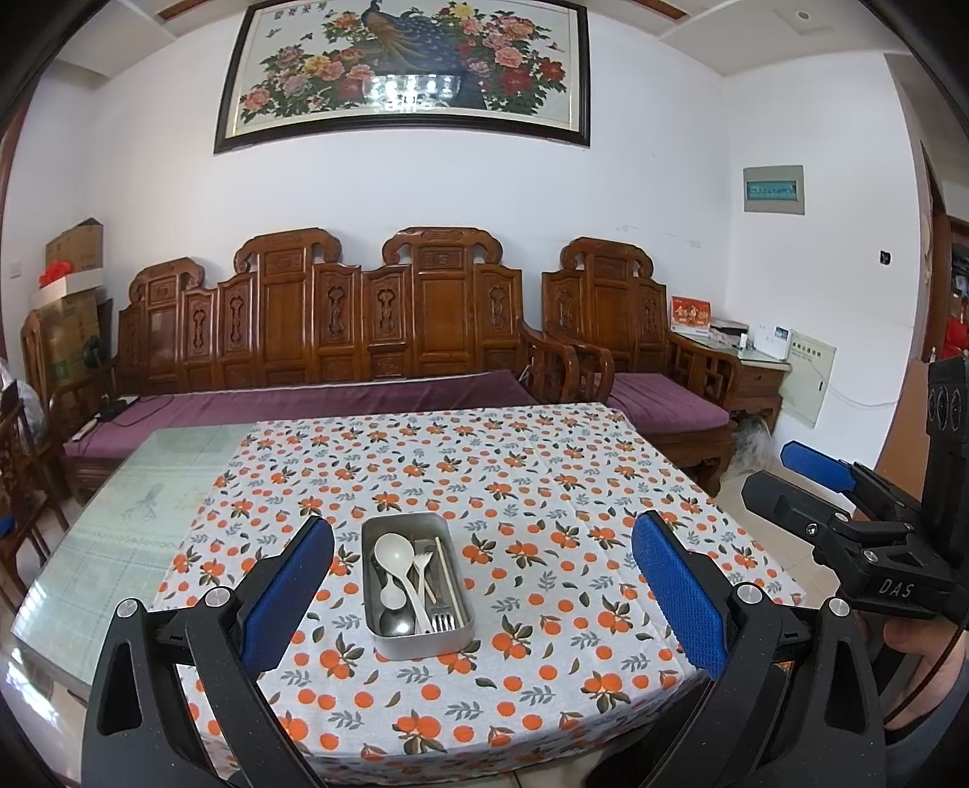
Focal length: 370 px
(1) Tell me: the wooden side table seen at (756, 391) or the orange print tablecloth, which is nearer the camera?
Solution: orange print tablecloth
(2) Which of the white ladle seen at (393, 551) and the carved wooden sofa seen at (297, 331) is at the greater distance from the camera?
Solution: carved wooden sofa
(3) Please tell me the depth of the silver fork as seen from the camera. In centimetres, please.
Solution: 39.6
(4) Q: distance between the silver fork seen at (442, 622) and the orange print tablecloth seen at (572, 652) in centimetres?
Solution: 16.1
